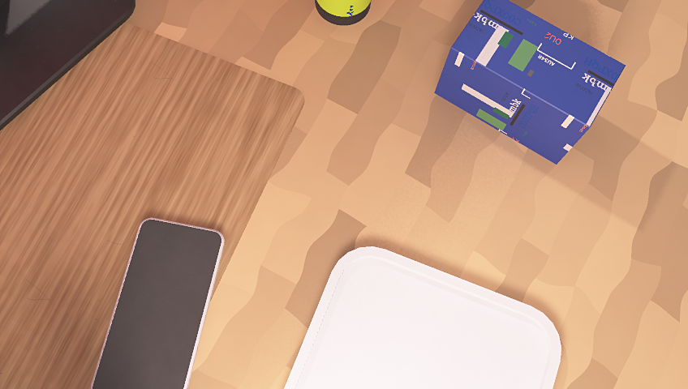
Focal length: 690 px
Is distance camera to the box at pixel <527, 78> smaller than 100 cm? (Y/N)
Y

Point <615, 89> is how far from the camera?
65.1 cm

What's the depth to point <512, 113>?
59.4 cm

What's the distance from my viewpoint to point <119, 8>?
64.2 cm

